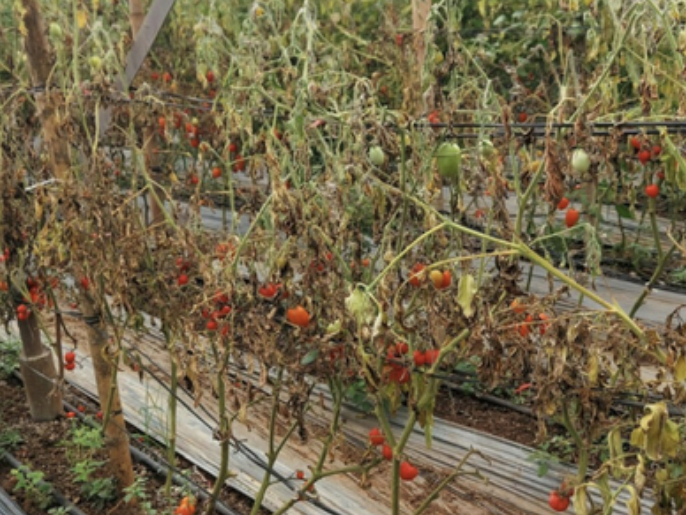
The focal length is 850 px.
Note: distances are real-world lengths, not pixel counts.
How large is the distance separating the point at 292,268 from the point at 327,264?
0.29 feet

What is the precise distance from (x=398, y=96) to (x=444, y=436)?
5.41 ft

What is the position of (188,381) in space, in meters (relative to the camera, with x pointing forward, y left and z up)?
(1.99, 0.36, -0.29)

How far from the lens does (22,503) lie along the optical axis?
242 centimetres

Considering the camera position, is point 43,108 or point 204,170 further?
point 204,170

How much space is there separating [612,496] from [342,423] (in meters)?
1.47

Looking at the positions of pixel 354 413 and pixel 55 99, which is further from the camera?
pixel 354 413

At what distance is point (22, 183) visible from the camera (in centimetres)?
239

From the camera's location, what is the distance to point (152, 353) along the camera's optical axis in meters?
3.21

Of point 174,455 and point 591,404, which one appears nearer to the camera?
point 591,404

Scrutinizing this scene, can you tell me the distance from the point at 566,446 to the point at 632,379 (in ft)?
3.18

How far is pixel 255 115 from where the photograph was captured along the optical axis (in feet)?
7.88

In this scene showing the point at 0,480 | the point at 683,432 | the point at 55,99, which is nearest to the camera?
the point at 683,432

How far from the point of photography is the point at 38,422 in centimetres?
285

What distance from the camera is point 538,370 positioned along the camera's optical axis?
1.47 meters

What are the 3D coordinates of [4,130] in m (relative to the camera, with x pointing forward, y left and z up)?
(2.37, 0.92, 0.35)

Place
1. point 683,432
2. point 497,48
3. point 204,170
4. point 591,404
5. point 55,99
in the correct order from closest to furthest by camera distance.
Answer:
point 683,432 → point 591,404 → point 55,99 → point 204,170 → point 497,48

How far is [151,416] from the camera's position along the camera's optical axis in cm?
268

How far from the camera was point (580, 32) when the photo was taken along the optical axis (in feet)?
9.12

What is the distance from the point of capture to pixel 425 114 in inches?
69.6

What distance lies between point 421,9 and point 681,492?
2.17 m

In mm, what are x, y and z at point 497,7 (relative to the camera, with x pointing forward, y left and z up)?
(4193, -766, 1233)

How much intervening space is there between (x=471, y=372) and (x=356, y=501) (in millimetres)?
710
